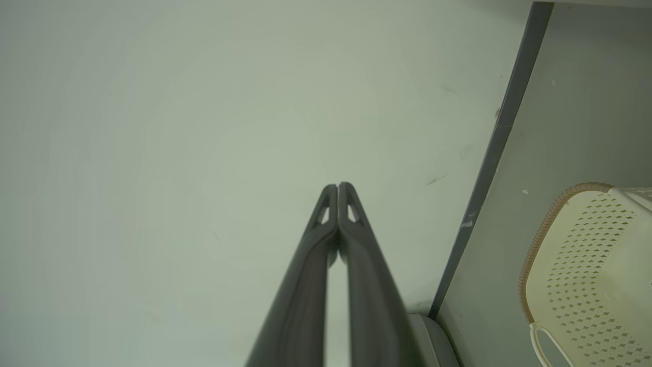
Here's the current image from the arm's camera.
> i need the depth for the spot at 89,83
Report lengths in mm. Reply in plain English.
The spot at 89,83 appears at a camera distance of 338 mm.
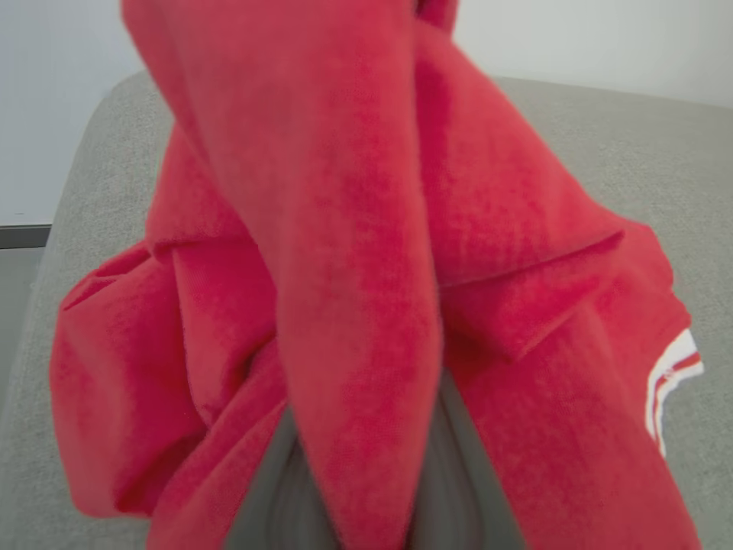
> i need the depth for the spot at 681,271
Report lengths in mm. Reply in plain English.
The spot at 681,271 appears at a camera distance of 249 mm.
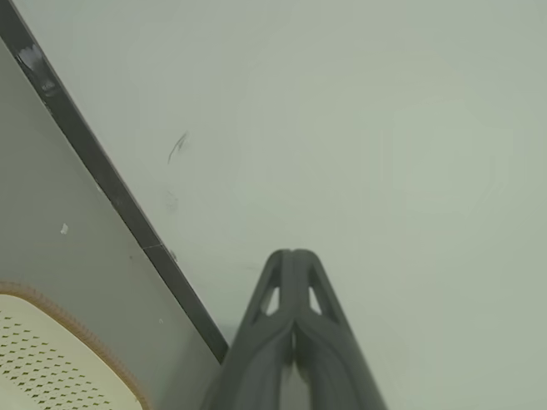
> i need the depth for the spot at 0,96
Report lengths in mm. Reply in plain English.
The spot at 0,96 appears at a camera distance of 554 mm.
